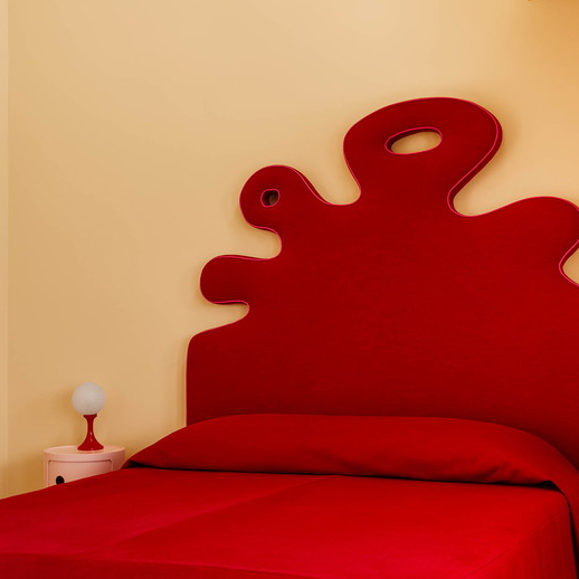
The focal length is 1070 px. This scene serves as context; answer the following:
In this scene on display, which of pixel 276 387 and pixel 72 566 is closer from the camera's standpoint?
pixel 72 566

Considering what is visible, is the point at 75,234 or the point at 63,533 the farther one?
the point at 75,234

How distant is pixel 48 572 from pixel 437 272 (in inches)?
78.6

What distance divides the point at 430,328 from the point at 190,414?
3.20ft

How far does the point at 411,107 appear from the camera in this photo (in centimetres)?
372

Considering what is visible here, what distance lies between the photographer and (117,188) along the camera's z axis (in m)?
4.23

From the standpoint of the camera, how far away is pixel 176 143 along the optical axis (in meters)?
4.15

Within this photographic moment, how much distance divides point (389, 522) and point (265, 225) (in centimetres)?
173

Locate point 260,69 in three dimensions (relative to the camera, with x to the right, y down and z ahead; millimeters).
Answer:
(-110, -808, 4037)

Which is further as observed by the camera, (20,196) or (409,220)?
(20,196)

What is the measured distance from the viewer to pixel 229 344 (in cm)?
394

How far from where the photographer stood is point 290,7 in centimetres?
401

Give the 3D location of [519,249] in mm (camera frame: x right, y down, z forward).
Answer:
(742, -124, 3548)

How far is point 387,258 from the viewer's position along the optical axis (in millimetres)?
3705

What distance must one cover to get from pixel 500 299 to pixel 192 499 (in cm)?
132

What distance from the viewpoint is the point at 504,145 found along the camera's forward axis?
3.65 metres

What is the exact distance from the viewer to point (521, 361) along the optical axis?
11.5ft

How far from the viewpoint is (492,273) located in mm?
3570

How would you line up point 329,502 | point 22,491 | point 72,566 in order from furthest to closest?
point 22,491 → point 329,502 → point 72,566

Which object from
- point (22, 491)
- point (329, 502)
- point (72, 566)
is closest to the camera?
point (72, 566)

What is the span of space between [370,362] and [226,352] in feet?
1.87

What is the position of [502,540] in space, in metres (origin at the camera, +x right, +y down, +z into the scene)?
(0.45, 0.53, 2.26)

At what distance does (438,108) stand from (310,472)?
1.31 metres
